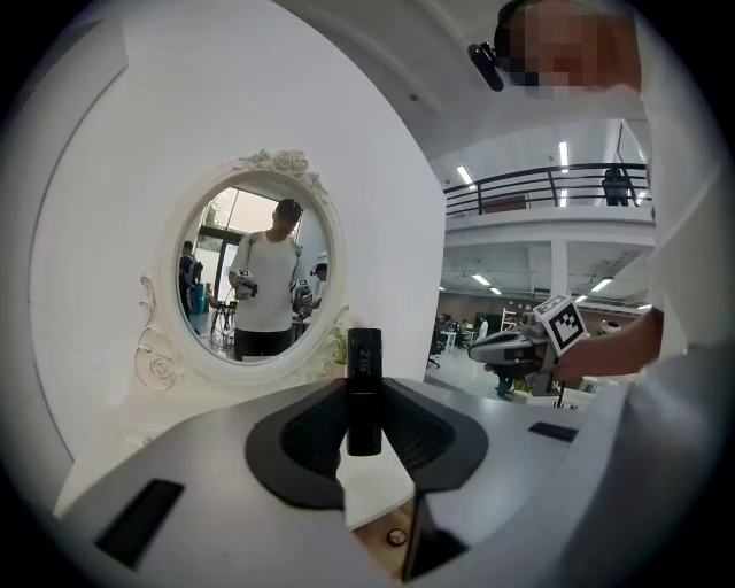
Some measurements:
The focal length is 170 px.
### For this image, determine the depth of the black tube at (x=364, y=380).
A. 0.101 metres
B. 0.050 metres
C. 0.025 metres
A

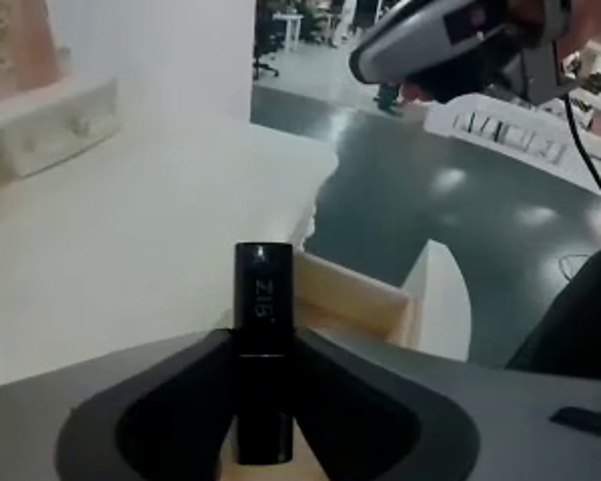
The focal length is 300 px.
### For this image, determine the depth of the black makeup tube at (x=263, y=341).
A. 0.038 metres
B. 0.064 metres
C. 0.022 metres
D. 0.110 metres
D

